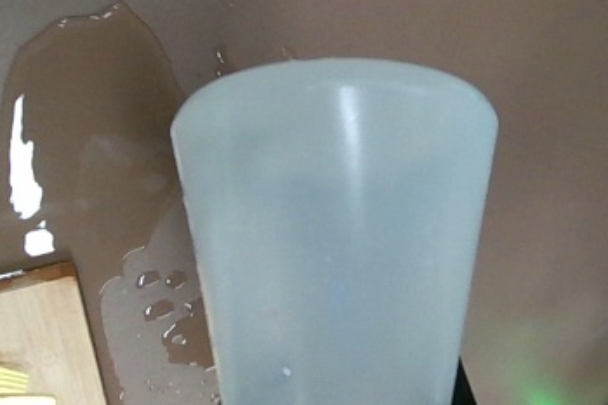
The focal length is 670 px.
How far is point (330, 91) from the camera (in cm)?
12.3
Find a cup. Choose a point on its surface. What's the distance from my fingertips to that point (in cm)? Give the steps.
Where the fingertips would meet: pixel (353, 383), depth ≈ 16.4 cm
Cup: pixel (334, 174), depth ≈ 12.2 cm
Forward = object depth - fingertip depth = 12.2 - 16.4 = -4.2 cm
Right of the fingertips ≈ -0.1 cm
Down from the fingertips ≈ -5.3 cm
Total distance = √(forward² + right² + down²) = √((-4.2)² + (-0.1)² + (-5.3)²) = 6.8 cm
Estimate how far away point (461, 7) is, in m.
0.504
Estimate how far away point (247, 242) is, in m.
0.124
